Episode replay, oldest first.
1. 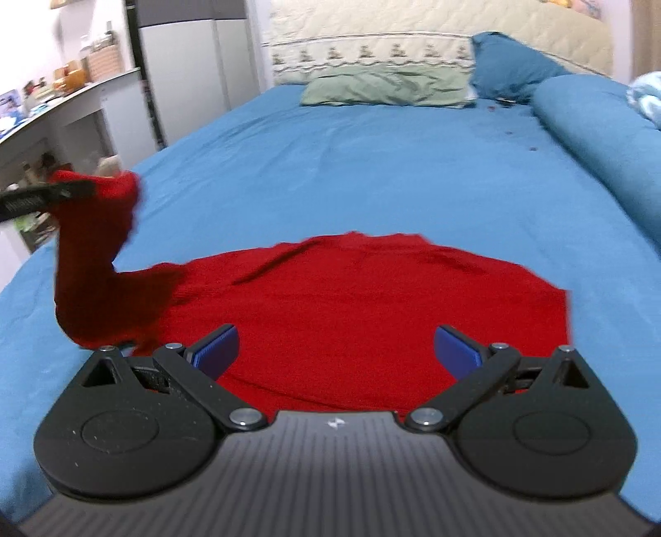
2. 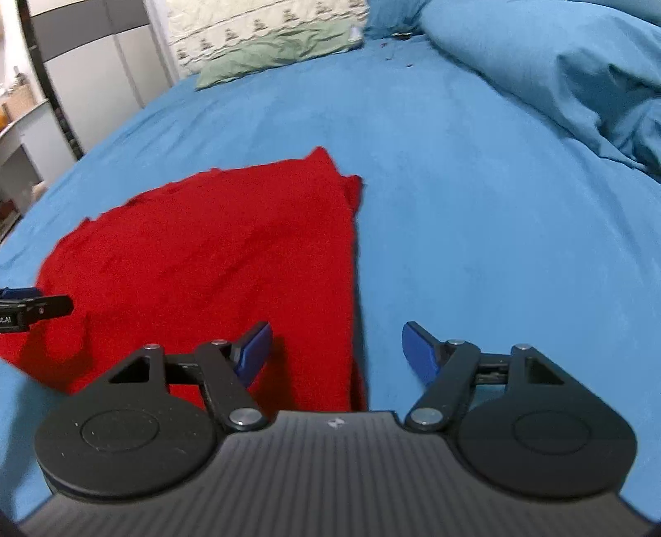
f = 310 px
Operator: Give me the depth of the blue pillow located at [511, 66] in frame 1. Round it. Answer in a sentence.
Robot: Its depth is about 92 cm.
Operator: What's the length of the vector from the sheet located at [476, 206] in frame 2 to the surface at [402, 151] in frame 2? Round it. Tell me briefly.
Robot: Just about 12 cm.
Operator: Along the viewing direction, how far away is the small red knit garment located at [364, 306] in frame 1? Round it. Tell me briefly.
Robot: Looks like 29 cm.
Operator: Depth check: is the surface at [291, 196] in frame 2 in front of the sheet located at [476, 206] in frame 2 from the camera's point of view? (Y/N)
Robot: N
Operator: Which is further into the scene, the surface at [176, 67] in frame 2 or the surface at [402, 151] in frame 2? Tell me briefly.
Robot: The surface at [176, 67] in frame 2, I'd say.
